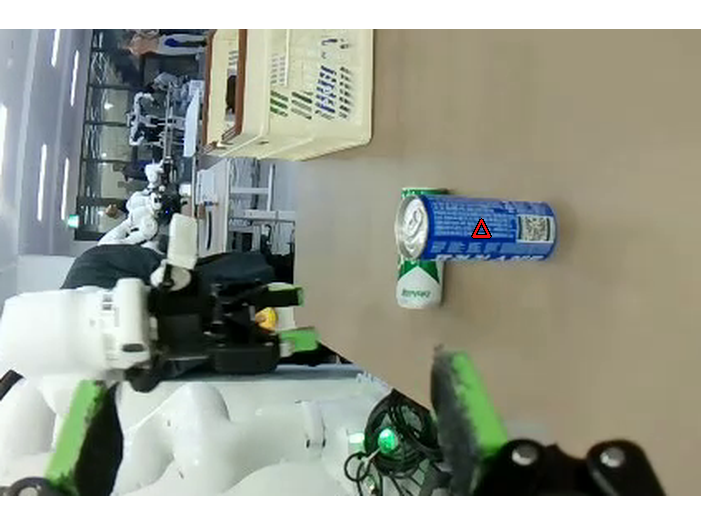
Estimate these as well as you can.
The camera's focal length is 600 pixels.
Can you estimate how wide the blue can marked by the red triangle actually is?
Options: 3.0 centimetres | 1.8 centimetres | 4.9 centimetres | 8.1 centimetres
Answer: 4.9 centimetres
